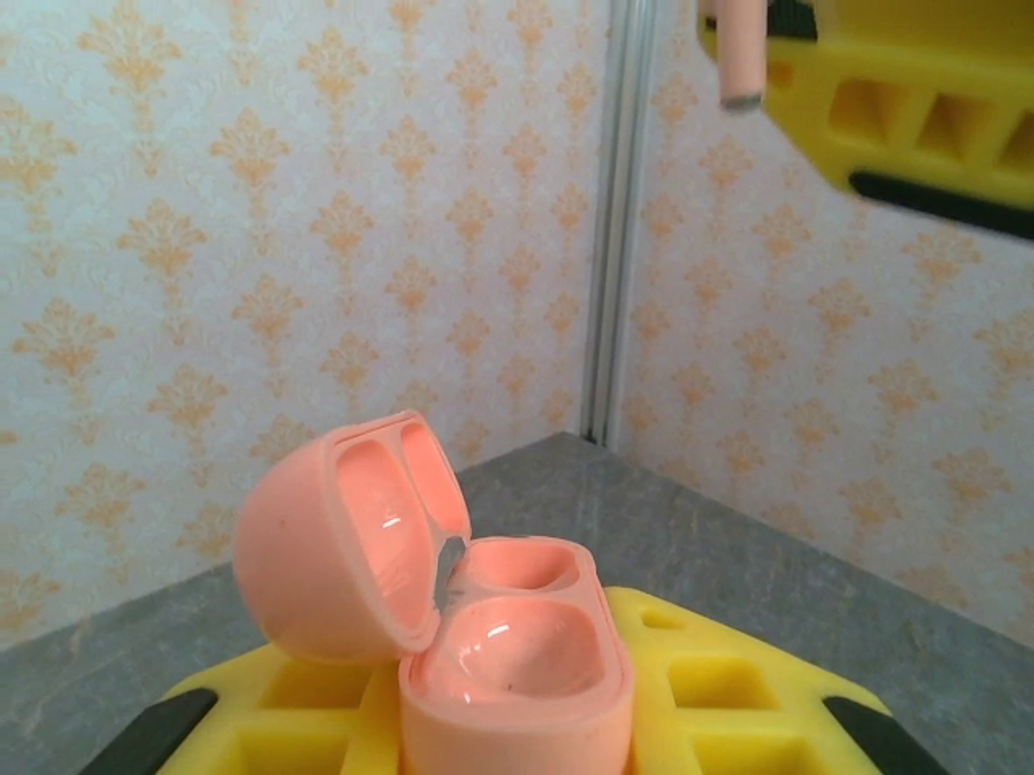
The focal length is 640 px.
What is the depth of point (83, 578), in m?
0.486
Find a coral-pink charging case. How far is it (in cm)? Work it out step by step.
Pixel: (346, 525)
Edge pixels: (323, 436), (381, 660)
Span in the image = √((381 - 323)² + (660 - 436)²) = 231 px
Real span ≈ 2.2 cm
Distance = focal length × real span / span in the image = 640 × 2.2 / 231 = 6.1 cm
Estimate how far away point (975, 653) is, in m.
0.488
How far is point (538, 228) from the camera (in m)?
0.705
